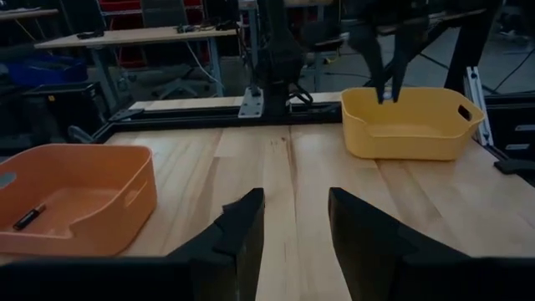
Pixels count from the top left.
Input: How much do the fingers need to go left or right to get in line with the dark battery at (27, 218)? Give it in inches. Count right as positive.
Output: -13.4
Input: Vertically, in the tool's frame, how far is it from the tool tip's line to the dark battery at (27, 218)? Give it in inches. Use signs: + is down.
Output: 6.0
Input: How far ahead of your fingertips is the dark battery at (27, 218), counting only the way the gripper faces? Give it in inches.
Output: 8.4
Input: The orange bin at (76, 196) sideways from the fingers: how far? Give it in inches. Use signs: + is right.
Output: -12.1
Input: How much does the wrist need to advance for the fingertips to be even with the orange bin at (76, 196)? Give it in inches.
Output: 10.5
